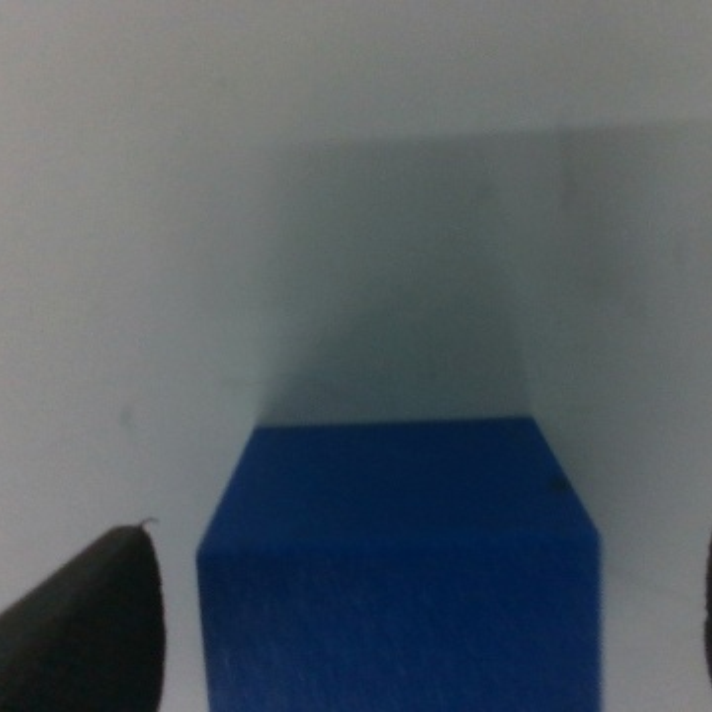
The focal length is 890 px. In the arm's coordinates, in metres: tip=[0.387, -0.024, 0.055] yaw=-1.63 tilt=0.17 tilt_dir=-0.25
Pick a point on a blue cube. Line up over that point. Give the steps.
Blue cube: at (402, 574)
Going straight down, the gripper lands at: (441, 575)
Offset right in the picture ≈ -0.005 m
Offset up in the picture ≈ 0.003 m
Picture right, in the arm's axes = (cos(yaw), sin(yaw)) = (cos(-1.63), sin(-1.63)) = (-0.059, -0.998)
Picture up, in the arm's axes = (-sin(yaw), cos(yaw)) = (0.998, -0.059)
Move = offset right × picture right + offset up × picture up = -0.005 × (-0.059, -0.998) + 0.003 × (0.998, -0.059) = (0.003, 0.005) m
Goal = tip + move = (0.387, -0.024) + (0.003, 0.005) = (0.390, -0.019) m
Length of the move = √(0.003² + 0.005²) = 0.006 m
Lined up before moving (within 0.02 m)? 0.006 < 0.02, so yes
